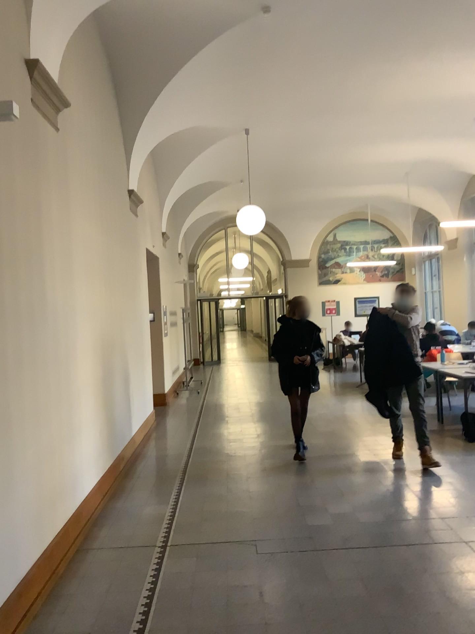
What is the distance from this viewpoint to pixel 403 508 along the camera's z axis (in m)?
4.12

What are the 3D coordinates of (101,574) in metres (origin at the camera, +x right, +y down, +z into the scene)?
(-0.84, 1.65, 3.28)

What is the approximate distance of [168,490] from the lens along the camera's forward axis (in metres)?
4.78

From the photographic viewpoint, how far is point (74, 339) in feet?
13.1

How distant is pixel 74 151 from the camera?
169 inches

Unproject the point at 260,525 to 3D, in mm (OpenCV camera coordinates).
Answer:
(174, 1605, 3936)

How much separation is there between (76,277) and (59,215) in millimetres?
562

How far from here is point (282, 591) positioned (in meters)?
2.99

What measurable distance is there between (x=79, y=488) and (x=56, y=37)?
10.6 ft

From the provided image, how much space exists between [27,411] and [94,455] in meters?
1.67

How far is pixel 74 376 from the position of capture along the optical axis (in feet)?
12.9

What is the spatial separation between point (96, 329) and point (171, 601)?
2474mm

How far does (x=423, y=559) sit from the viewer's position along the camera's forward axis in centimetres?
330

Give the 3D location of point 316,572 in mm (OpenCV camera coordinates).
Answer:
(486, 1586, 3191)

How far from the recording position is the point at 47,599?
120 inches

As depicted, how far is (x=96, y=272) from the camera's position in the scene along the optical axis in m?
4.80

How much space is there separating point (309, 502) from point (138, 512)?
1.40 m
